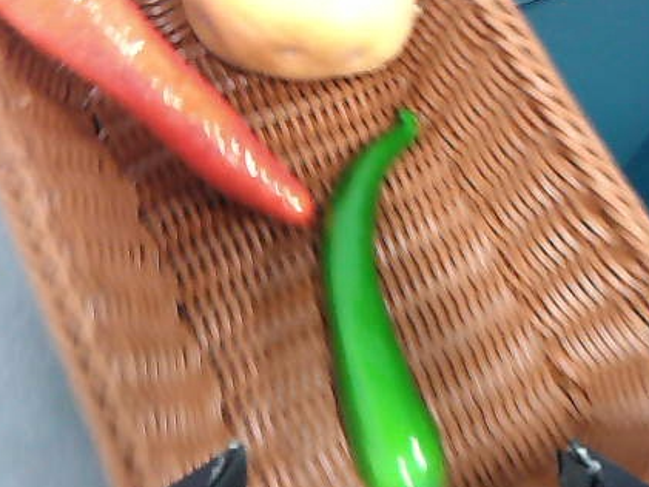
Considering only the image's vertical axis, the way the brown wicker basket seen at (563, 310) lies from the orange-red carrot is down.
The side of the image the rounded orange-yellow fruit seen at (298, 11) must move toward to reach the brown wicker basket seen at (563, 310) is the right.
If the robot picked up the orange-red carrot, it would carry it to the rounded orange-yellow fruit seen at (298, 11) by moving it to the right in the frame.
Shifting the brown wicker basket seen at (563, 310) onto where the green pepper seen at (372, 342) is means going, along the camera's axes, 3 in left, 0 in down and 1 in back.
